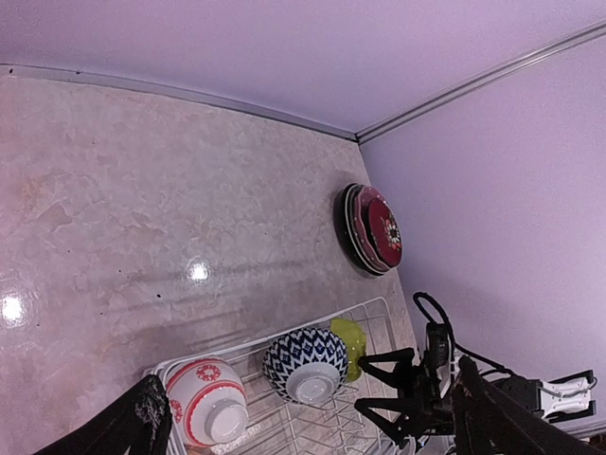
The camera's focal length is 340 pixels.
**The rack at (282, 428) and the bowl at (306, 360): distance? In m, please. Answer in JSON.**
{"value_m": 0.16}

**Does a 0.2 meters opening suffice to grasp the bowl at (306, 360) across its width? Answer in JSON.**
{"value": true}

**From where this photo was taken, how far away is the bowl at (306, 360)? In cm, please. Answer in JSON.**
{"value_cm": 38}

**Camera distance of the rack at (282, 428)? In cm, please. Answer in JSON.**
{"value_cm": 44}

